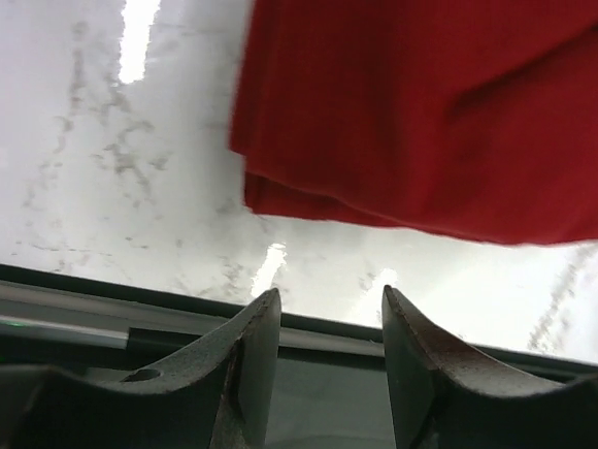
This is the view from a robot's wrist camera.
(1) How far does the hand need to go straight ahead to be even with the red fabric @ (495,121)? Answer in mm.
Solution: Around 21 millimetres
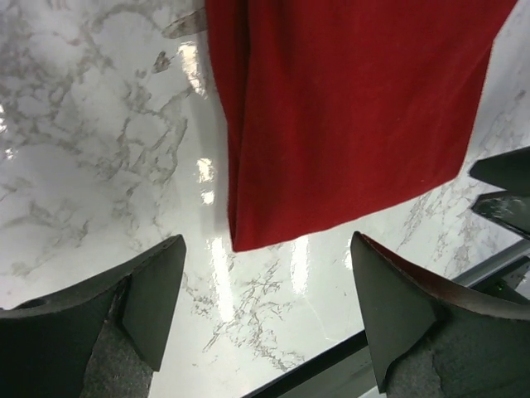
(2) How far does the hand need to go straight ahead to be even with the red cloth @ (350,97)? Answer in mm.
Solution: Around 59 millimetres
